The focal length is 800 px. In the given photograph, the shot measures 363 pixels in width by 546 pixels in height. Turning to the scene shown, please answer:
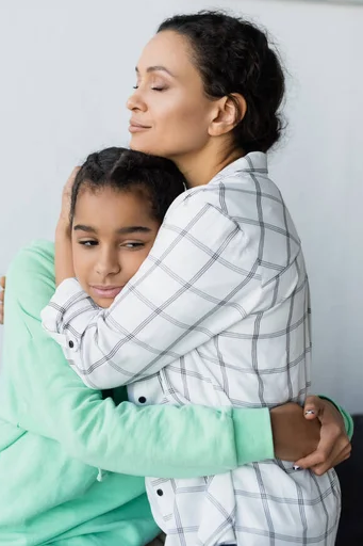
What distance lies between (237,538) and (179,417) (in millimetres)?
189

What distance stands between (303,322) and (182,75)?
45 cm

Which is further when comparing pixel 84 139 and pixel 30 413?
pixel 84 139

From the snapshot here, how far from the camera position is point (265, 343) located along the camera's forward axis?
1167 millimetres

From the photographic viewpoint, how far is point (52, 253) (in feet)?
4.82

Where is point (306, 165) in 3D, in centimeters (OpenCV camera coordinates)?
(35, -30, 223)

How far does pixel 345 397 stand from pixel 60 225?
53.0 inches

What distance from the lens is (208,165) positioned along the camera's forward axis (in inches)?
53.2

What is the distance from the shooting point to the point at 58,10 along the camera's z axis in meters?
1.97

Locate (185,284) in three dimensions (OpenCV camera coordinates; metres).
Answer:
(0.01, 0.02, 1.11)

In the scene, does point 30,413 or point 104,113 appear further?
point 104,113

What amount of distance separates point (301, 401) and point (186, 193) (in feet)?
1.23

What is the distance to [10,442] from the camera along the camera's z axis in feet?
4.39

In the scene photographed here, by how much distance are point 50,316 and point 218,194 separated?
0.33 m

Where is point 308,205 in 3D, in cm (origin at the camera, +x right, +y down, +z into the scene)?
(36, -19, 226)

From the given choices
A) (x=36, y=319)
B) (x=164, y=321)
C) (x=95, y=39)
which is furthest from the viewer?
(x=95, y=39)

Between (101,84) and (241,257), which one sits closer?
(241,257)

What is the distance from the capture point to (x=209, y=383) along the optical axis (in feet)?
3.88

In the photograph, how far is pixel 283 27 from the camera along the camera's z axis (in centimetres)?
214

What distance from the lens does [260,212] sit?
3.83ft

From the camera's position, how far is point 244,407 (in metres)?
1.17

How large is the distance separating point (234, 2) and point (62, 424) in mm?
1325

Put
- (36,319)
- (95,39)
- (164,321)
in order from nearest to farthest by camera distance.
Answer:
(164,321), (36,319), (95,39)
